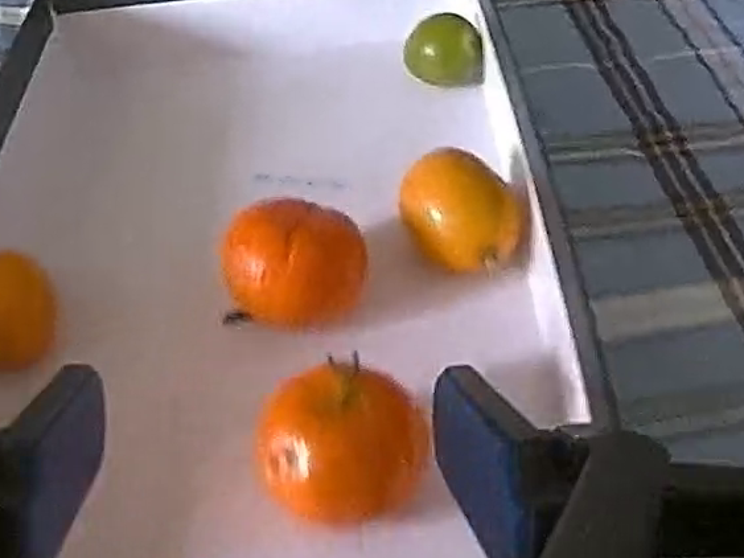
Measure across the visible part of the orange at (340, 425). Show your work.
Real size ~ 3.8 cm
Endpoints: (336, 358), (346, 526)
Size in the image = sqrt((346 - 336)**2 + (526 - 358)**2) = 168 px
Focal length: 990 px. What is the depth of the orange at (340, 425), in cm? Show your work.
Distance from the camera = focal length * real size / size in the image = 990 * 3.8 / 168 = 22.4 cm
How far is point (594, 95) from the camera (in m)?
0.34
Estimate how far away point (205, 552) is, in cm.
22.0
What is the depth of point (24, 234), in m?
0.32
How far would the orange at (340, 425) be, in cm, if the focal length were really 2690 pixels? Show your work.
Distance from the camera = focal length * real size / size in the image = 2690 * 3.8 / 168 = 60.8 cm
